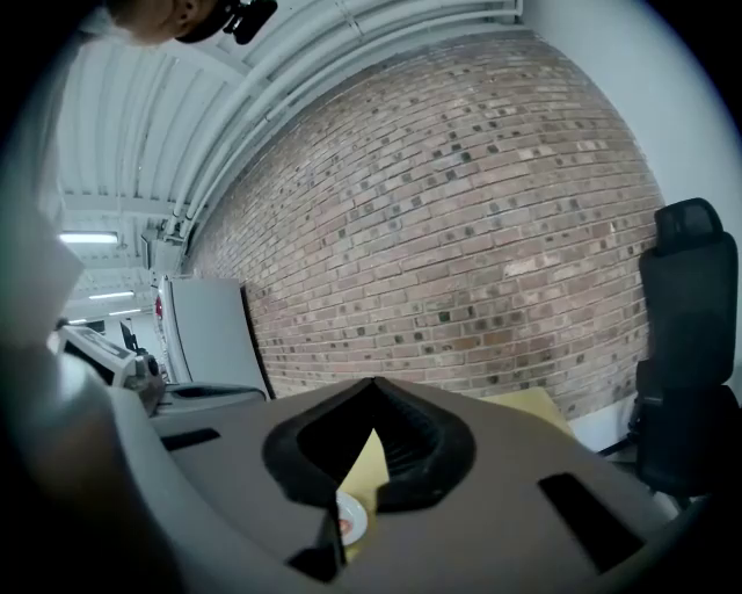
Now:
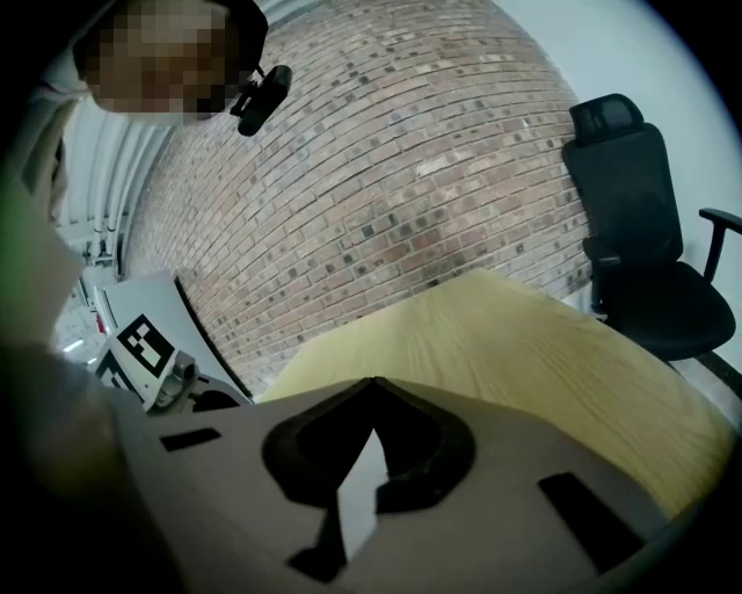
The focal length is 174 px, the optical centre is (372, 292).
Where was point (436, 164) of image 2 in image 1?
[524, 266]
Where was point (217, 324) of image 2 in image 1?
[271, 343]
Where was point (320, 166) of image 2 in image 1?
[411, 242]
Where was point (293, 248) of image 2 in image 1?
[368, 310]
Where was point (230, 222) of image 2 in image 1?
[310, 263]
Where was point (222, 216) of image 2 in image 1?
[303, 255]
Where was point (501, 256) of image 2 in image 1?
[561, 365]
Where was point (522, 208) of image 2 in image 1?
[592, 319]
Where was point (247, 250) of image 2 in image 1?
[322, 295]
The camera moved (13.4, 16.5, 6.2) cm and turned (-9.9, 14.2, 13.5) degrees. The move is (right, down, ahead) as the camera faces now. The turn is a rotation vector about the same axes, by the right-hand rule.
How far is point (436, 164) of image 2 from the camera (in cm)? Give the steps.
In image 1: (524, 266)
Lens distortion: too large to triangulate
Estimated depth ≈ 53.0 cm
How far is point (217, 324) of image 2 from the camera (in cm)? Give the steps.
In image 1: (271, 343)
Lens distortion: too large to triangulate
Estimated depth ≈ 94.9 cm
